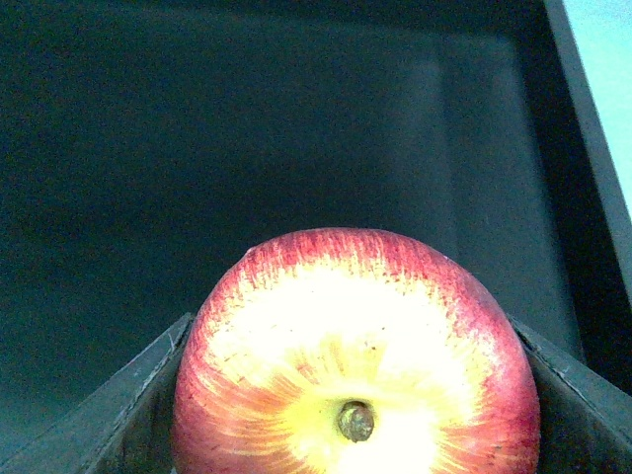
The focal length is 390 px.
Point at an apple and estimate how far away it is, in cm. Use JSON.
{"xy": [355, 386], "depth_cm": 6.8}
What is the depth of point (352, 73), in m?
0.516
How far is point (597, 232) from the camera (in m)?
0.388
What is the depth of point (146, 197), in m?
0.422
